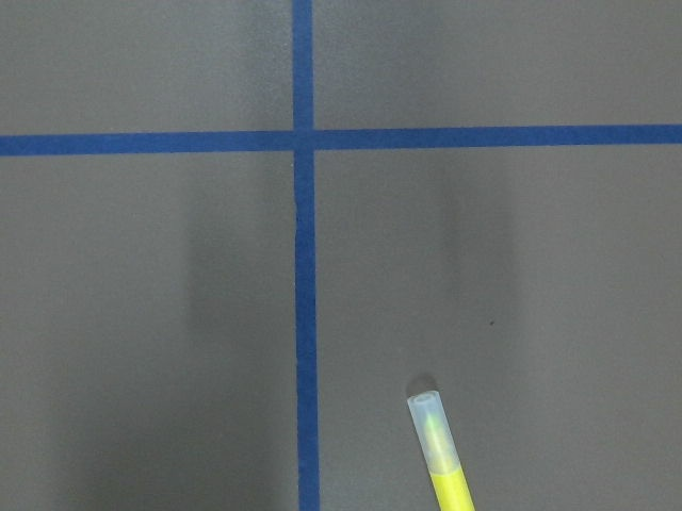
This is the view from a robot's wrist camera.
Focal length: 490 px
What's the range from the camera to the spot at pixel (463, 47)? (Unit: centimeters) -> 25 centimeters
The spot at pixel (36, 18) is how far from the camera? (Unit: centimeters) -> 24 centimeters
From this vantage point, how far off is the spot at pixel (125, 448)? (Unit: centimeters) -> 24 centimeters
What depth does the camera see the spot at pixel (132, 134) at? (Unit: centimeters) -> 24 centimeters
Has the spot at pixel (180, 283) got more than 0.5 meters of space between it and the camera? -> No
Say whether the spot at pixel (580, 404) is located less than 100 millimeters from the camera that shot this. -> No
